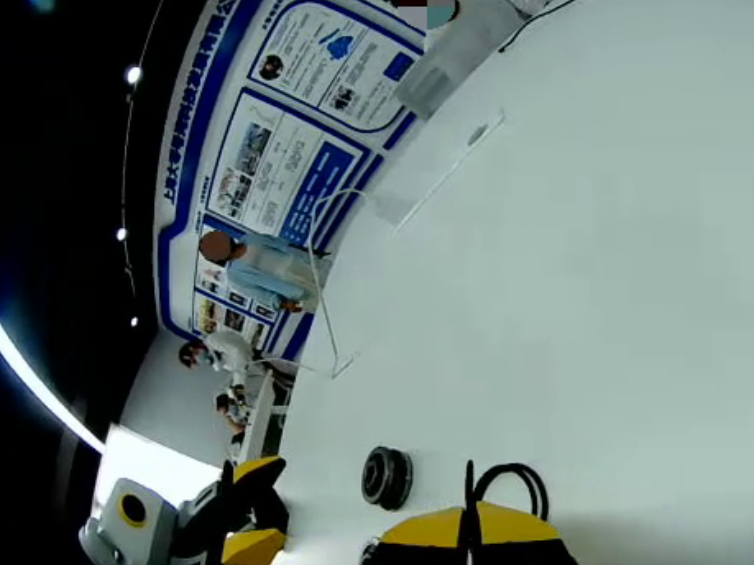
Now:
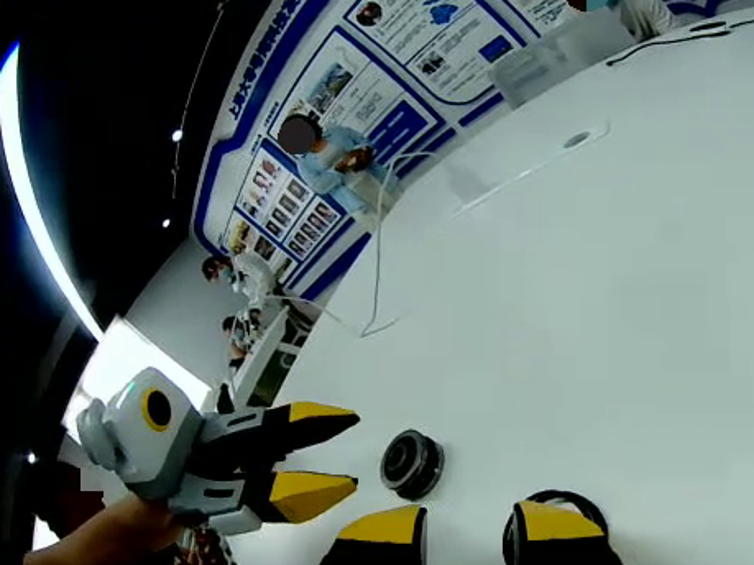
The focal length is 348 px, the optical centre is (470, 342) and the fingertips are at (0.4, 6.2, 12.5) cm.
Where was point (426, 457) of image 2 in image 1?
[393, 468]
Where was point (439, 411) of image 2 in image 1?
[401, 424]
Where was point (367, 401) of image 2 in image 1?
[345, 434]
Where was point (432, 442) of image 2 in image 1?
[398, 453]
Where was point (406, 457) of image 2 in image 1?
[377, 472]
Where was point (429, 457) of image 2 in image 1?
[396, 467]
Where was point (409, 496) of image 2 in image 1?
[392, 507]
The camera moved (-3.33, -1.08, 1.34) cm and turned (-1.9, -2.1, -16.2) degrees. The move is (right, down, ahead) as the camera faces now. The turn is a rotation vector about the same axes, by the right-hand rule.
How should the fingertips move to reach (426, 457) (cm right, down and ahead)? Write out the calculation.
Same point in image 1: (393, 468)
Lens distortion: too large to triangulate
Estimated depth ≈ 19.6 cm
Right of the camera ≈ -2.6 cm
Down from the camera ≈ 6.7 cm
From the fingertips = (right, down, depth) − fingertips = (-2.6, 6.7, 19.6) − (0.4, 6.2, 12.5) = (-3.0, 0.5, 7.1) cm
Between the fingers? no
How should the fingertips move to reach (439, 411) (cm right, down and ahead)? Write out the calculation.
Same point in image 1: (401, 424)
Lens distortion: small
Without the rotation = (401, 424) rotated by (1.9, 2.1, 16.2) degrees = (396, 391)
Shift in x = 396 − 439 = -43 px
Pixels from centre = 396 − 470 = -74 px
Depth = (focal length × move right − pixels from centre × move ahead) / shift = (348 × (-3.33) − (-74) × 1.34) / (-43) = (-1158.84 − (-99.16)) / (-43) = -1059.68 / (-43) = 24.6 cm
Right of the camera = (x − centre x) × depth / focal length = (439 − 470) × 24.6 / 348 = -2.2 cm
Down from the camera = (y − centre y) × depth / focal length = (411 − 342) × 24.6 / 348 = 4.9 cm
From the fingertips = (right, down, depth) − fingertips = (-2.2, 4.9, 24.6) − (0.4, 6.2, 12.5) = (-2.6, -1.3, 12.1) cm
Between the fingers? no
